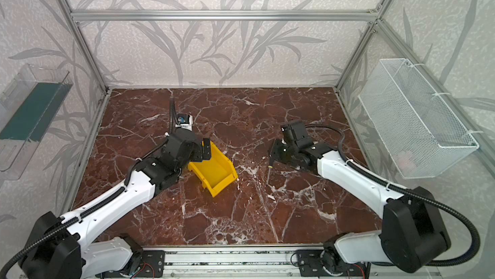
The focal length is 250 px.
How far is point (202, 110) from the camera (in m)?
1.150
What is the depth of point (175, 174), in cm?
60.7
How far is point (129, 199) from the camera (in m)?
0.502
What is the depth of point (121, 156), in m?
0.996
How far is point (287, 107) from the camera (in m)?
1.159
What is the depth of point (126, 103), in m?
1.175
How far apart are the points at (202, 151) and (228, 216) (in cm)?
27.2
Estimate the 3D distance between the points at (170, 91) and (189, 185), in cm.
49.5
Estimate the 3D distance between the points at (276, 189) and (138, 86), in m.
0.824
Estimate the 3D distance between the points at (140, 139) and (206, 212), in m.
0.415
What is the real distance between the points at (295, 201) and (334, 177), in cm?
34.8
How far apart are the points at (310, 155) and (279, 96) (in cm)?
62.3
